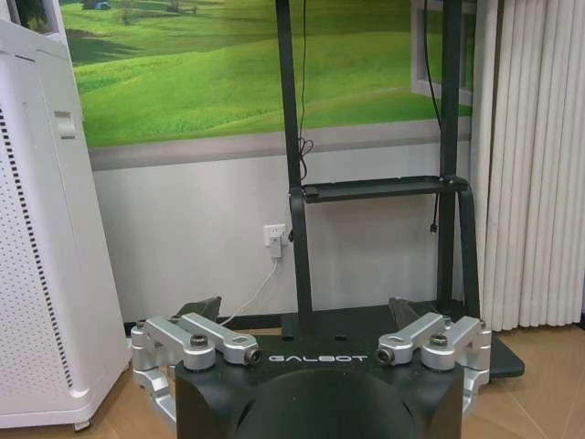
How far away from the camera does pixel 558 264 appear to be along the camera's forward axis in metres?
1.212

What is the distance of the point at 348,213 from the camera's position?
4.391ft

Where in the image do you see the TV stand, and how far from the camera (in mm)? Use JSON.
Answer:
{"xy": [306, 314], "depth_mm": 1091}

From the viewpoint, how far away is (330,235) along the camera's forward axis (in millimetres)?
1360

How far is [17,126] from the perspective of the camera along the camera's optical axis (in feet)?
2.563

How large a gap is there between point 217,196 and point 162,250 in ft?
1.017

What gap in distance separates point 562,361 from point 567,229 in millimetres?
430

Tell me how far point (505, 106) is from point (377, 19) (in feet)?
1.626

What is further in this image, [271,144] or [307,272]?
[271,144]

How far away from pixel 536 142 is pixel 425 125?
34.2 cm

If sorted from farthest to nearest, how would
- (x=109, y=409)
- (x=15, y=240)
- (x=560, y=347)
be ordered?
(x=560, y=347), (x=109, y=409), (x=15, y=240)

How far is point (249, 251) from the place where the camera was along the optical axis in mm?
1381

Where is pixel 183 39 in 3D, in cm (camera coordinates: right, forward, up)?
(-35.3, 119.5, 61.3)

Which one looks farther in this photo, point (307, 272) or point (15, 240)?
point (307, 272)

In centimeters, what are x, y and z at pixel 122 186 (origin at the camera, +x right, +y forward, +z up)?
(-61.7, 132.2, 13.2)

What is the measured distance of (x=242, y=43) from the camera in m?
1.196

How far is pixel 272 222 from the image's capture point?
1.351 m

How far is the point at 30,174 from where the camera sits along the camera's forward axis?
810 millimetres
